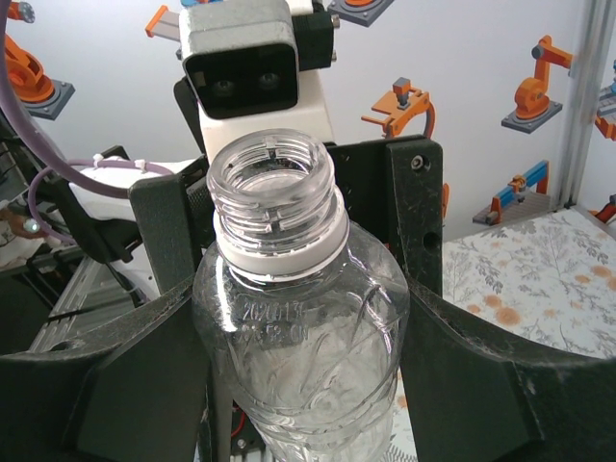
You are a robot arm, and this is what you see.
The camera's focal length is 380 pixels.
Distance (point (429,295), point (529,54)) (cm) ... 78.1
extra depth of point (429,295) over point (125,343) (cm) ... 3.6
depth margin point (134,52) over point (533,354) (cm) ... 56.0
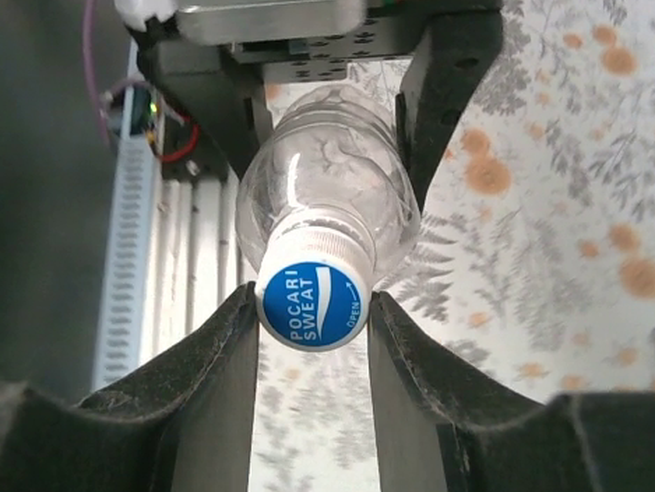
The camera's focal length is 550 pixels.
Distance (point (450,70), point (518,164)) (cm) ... 43.1
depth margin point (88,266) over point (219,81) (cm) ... 37.0
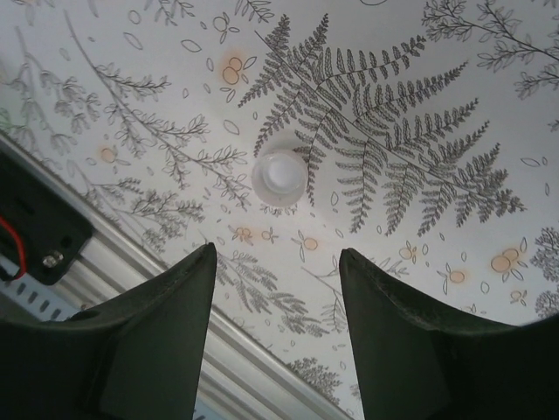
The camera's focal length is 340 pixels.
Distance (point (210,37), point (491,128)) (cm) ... 14.6
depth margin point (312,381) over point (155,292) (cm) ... 17.2
